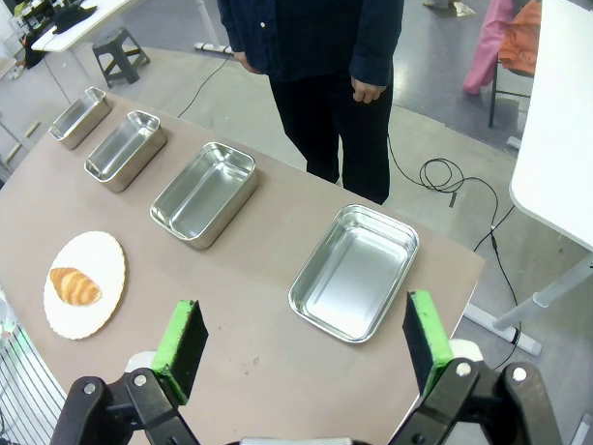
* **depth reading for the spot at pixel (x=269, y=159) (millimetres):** 646
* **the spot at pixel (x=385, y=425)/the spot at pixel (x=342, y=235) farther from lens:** spot at pixel (x=342, y=235)
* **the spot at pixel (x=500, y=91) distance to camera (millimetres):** 1778
